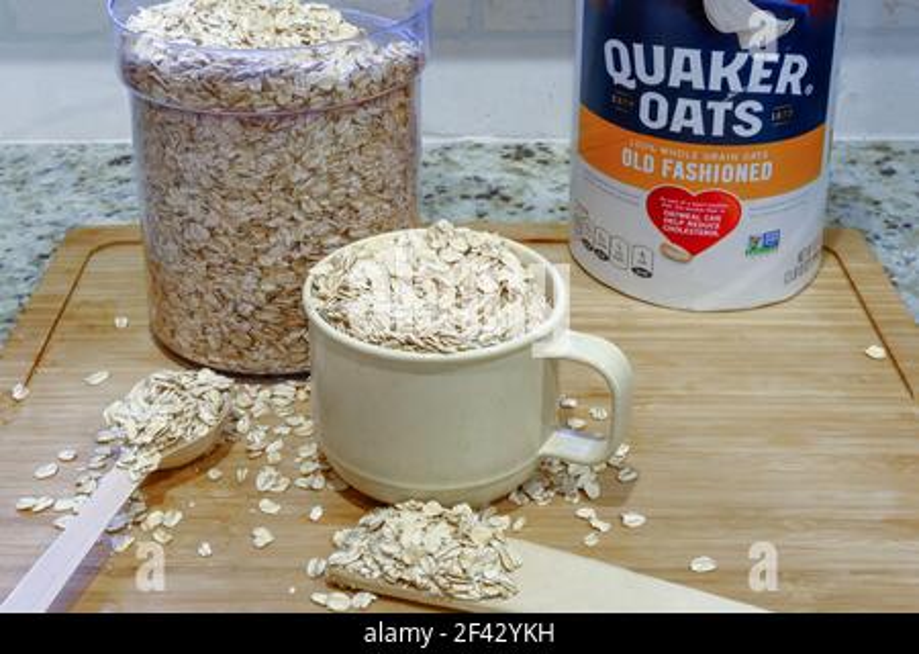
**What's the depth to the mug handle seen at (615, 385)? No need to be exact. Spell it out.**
Seventy-three centimetres

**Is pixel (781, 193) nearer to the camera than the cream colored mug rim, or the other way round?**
The cream colored mug rim

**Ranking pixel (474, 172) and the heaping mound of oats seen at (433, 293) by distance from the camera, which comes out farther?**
Pixel (474, 172)

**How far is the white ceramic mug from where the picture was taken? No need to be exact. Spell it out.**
Seventy-two centimetres

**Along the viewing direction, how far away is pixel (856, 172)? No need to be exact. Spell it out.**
One hundred three centimetres

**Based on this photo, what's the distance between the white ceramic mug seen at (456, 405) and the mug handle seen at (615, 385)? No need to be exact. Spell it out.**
Six centimetres

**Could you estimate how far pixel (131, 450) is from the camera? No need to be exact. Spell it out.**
Seventy-five centimetres

